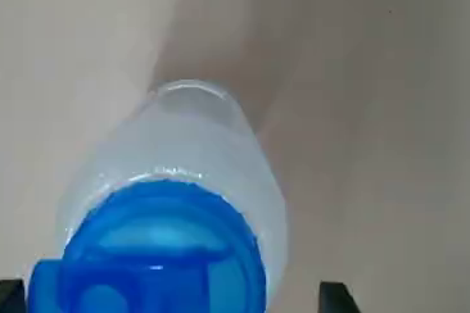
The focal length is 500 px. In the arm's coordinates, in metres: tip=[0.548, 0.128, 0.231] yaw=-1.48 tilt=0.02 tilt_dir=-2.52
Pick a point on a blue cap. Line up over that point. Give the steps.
Blue cap: pixel (154, 290)
Spot straight below the gripper: (174, 289)
Offset right in the picture ≈ -0.004 m
Offset up in the picture ≈ 0.009 m
Picture right, in the arm's axes = (cos(yaw), sin(yaw)) = (cos(-1.48), sin(-1.48)) = (0.091, -0.996)
Picture up, in the arm's axes = (-sin(yaw), cos(yaw)) = (0.996, 0.091)
Move = offset right * picture right + offset up * picture up = -0.004 * (0.091, -0.996) + 0.009 * (0.996, 0.091) = (0.009, 0.005) m
Goal = tip + move = (0.548, 0.128) + (0.009, 0.005) = (0.557, 0.133) m
Length of the move = sqrt(0.009^2 + 0.005^2) = 0.010 m
Lined up before the move (within 0.02 m)? 0.010 < 0.02, so yes
